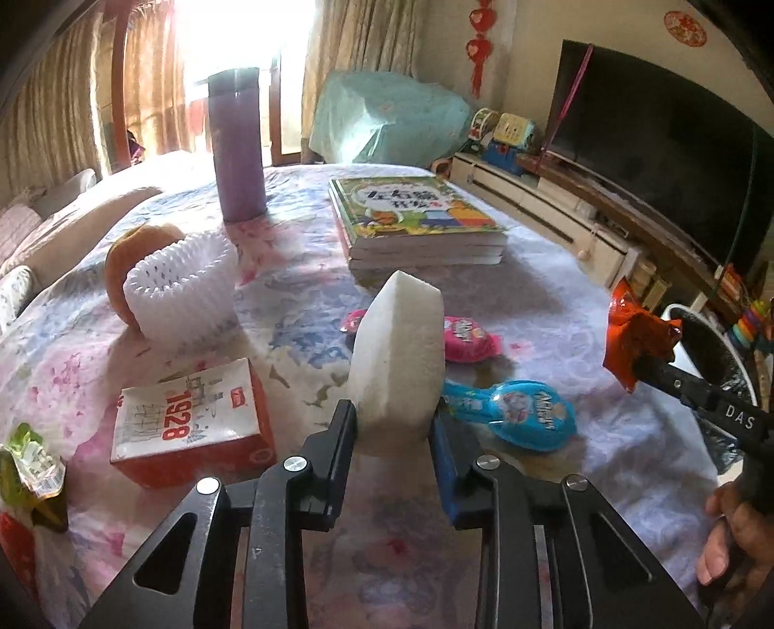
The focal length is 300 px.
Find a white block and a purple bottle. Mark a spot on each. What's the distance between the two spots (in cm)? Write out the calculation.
White block: pixel (399, 366), depth ≈ 10.8 cm
Purple bottle: pixel (232, 103), depth ≈ 18.4 cm
Offset across the image ≈ 26.1 cm
Depth offset = 18.4 − 10.8 = 7.6 cm
Distance = √(offset across the image² + depth offset²) = √(26.1² + 7.6²) = 27.2 cm
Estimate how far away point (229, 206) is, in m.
0.29
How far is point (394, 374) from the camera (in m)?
0.11
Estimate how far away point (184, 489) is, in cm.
11.5
